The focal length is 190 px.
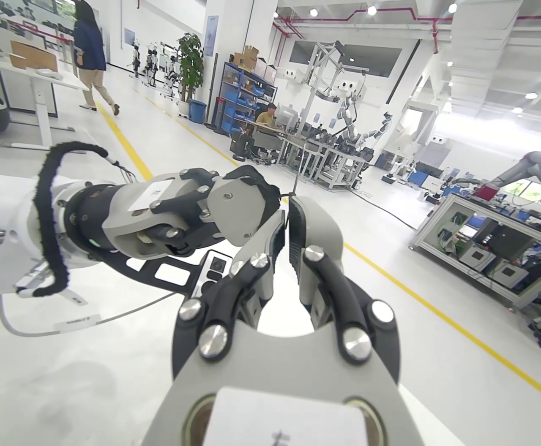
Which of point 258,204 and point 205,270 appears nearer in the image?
point 258,204

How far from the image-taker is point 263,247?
9.2 cm

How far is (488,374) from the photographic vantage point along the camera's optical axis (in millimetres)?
1312

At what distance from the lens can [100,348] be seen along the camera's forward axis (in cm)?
27.5

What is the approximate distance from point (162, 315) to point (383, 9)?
7.46 metres

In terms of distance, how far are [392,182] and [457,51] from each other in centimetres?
349.7

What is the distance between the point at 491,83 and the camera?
4489 millimetres

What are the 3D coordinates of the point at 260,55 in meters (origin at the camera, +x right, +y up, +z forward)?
(-0.681, 3.963, 4.876)

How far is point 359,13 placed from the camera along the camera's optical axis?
528.2cm

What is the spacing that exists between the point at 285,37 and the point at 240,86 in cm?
355.3

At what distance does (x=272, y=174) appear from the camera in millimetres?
3667

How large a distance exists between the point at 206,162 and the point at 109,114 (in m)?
2.03

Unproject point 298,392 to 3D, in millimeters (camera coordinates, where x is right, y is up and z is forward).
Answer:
(3, -46, 47)

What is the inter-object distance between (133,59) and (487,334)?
9.16 metres

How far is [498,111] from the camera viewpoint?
4978 millimetres

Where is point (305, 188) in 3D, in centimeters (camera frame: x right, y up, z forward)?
(35.9, 37.9, 358.4)

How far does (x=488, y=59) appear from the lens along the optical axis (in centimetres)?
393.5

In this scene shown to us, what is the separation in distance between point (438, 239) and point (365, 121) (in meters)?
4.40

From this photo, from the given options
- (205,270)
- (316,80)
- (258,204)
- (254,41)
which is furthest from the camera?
(254,41)

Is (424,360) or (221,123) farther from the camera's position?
(221,123)

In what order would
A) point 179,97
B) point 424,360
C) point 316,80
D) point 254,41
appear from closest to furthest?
point 424,360 < point 316,80 < point 254,41 < point 179,97

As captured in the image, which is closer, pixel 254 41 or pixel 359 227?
pixel 359 227

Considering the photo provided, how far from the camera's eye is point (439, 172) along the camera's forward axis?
576.9 centimetres
